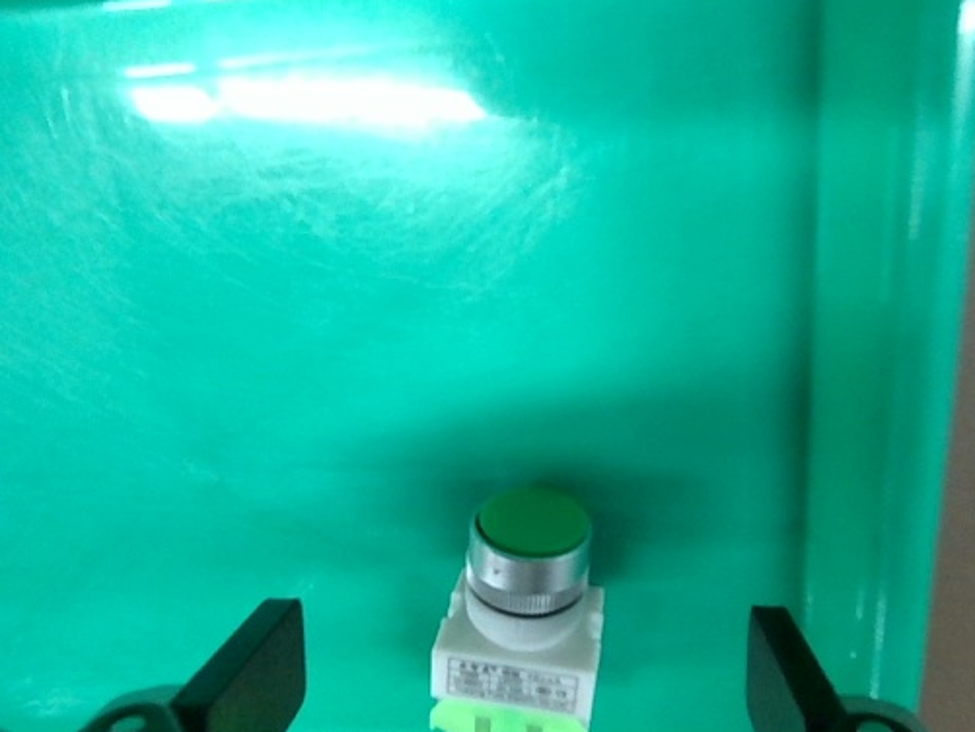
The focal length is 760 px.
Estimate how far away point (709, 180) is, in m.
0.150
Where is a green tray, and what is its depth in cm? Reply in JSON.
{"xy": [376, 209], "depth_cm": 15.8}
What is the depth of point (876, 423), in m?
0.149
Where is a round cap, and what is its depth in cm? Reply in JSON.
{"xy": [526, 569], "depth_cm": 15.5}
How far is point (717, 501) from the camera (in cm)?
17.8
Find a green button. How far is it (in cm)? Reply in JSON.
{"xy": [532, 522], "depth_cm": 16.3}
